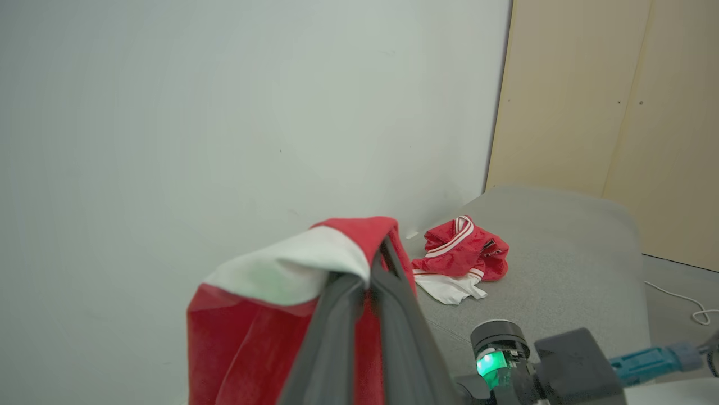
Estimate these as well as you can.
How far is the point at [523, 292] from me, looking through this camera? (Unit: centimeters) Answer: 53.2 cm
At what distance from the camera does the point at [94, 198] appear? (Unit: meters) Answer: 0.432 m
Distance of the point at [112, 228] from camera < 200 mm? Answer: nope
